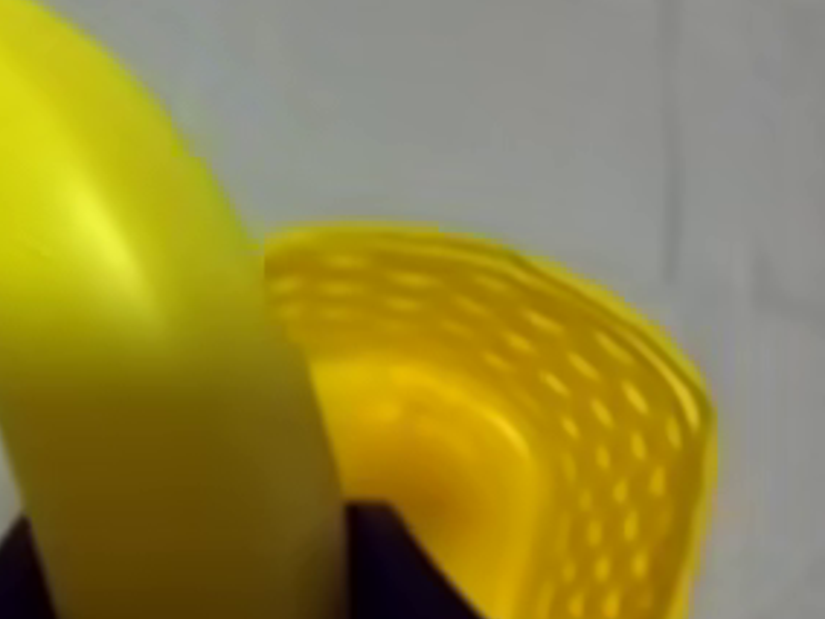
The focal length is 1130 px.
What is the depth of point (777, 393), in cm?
46.4
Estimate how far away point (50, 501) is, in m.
0.107
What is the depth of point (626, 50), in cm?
51.2
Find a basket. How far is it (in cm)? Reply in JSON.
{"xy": [512, 396], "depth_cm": 44.4}
